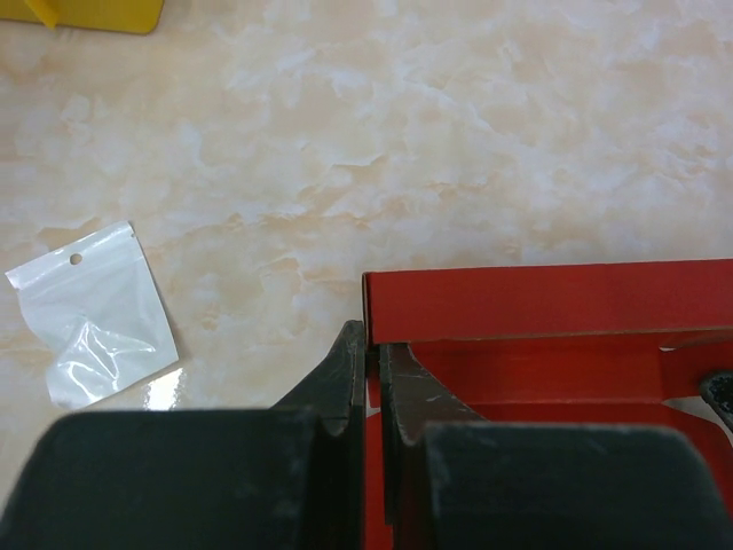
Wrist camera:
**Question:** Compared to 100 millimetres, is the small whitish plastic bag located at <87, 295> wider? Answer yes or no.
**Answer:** no

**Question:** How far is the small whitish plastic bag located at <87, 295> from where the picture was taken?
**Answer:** The camera is 0.211 metres from the small whitish plastic bag located at <87, 295>.

